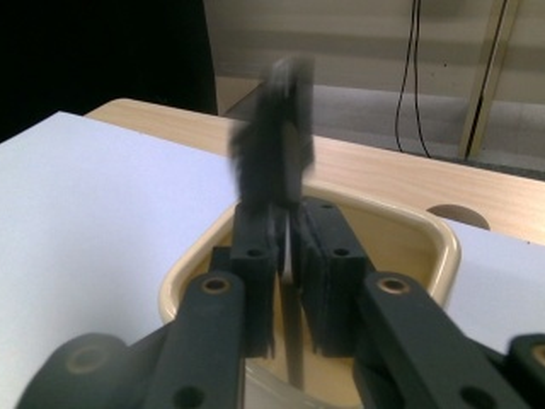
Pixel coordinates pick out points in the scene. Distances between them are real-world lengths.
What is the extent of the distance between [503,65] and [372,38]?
0.412 meters

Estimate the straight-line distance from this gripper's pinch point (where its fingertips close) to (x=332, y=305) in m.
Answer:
0.040

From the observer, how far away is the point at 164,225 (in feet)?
1.018

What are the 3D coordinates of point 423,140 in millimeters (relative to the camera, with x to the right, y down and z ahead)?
(575, -245, 1449)

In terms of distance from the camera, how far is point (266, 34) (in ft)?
4.885

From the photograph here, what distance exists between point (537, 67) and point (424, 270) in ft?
4.305

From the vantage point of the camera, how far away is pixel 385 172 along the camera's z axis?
0.361 m

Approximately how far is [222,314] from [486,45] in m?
1.372

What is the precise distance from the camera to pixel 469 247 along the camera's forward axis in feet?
0.839

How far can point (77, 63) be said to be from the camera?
3.161 ft

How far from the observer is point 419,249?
0.134 m

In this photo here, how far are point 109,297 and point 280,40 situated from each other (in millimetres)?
1420

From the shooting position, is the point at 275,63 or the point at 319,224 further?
the point at 275,63

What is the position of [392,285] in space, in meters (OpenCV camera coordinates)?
(0.023, 0.016, 0.073)

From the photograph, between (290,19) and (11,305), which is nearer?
(11,305)

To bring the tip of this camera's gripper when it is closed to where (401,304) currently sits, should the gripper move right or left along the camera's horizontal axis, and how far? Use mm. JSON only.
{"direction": "right", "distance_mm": 20}

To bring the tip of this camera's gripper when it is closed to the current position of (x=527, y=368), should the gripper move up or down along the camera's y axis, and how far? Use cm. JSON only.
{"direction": "down", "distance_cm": 1.6}

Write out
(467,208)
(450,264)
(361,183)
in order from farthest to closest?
(361,183) > (467,208) > (450,264)

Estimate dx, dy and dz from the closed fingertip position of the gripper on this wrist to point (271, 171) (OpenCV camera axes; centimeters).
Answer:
(-0.3, -1.5, -2.0)

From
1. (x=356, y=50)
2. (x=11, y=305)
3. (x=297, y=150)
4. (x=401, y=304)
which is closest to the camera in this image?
(x=401, y=304)

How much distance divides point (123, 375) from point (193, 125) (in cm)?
46.9

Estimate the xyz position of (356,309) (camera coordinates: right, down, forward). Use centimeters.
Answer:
(1.7, 2.1, 7.6)

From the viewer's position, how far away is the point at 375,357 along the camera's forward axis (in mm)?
68

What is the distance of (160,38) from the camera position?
3.715ft

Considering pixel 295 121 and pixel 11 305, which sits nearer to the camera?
pixel 295 121

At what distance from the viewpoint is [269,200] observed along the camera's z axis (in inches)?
3.77

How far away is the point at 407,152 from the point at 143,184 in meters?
1.336
